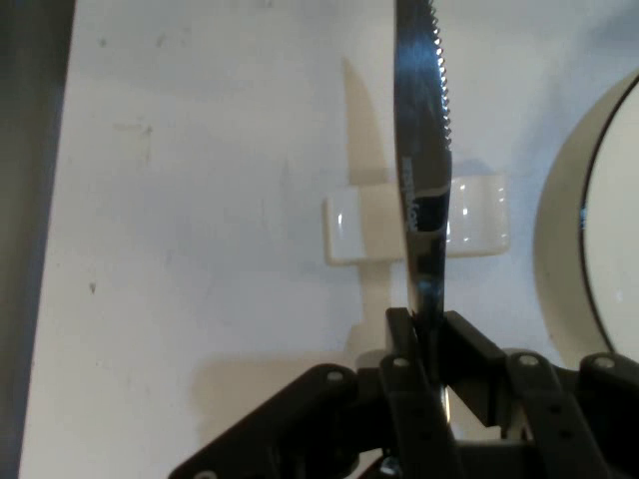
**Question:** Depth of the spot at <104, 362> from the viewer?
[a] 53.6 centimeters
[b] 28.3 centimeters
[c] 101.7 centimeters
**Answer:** [b] 28.3 centimeters

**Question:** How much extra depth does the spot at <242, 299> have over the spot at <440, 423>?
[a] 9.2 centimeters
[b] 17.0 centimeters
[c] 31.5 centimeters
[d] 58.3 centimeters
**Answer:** [b] 17.0 centimeters

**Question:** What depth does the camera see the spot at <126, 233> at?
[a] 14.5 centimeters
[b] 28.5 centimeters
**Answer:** [b] 28.5 centimeters

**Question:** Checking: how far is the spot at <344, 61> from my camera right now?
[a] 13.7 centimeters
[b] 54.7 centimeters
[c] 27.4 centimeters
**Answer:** [c] 27.4 centimeters

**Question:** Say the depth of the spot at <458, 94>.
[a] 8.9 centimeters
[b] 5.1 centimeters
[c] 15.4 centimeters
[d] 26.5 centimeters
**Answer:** [d] 26.5 centimeters

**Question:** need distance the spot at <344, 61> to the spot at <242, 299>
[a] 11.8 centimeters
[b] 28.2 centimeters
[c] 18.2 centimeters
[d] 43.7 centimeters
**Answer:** [a] 11.8 centimeters

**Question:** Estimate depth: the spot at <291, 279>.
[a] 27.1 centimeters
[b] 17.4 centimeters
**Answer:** [a] 27.1 centimeters

